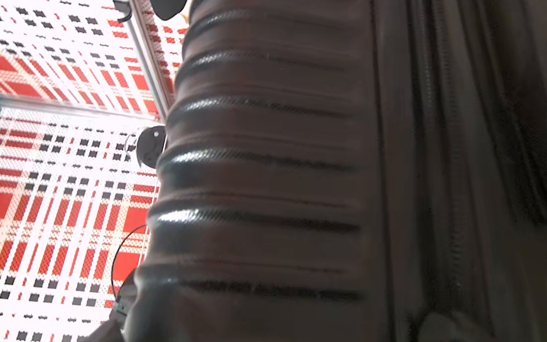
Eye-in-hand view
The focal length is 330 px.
- What is the distance between the surface at column 112, row 256 and the surface at column 171, row 127, measured point to point?
- 37.1 inches
- What is the depth value of the surface at column 158, row 11?
- 20.6 inches
- Say the depth of the surface at column 415, row 324.
- 3.6 inches
- The surface at column 171, row 127 and the surface at column 148, row 54: which is further from the camera?
- the surface at column 148, row 54
- Estimate the camera's range to the surface at column 112, row 256.
- 36.6 inches
- At what distance from the camera does the surface at column 545, row 86 appear?
- 4.4 inches
- Find the depth of the surface at column 22, row 38.
- 29.5 inches
- how far is it the surface at column 415, row 324 to the surface at column 545, row 86
- 3.5 inches
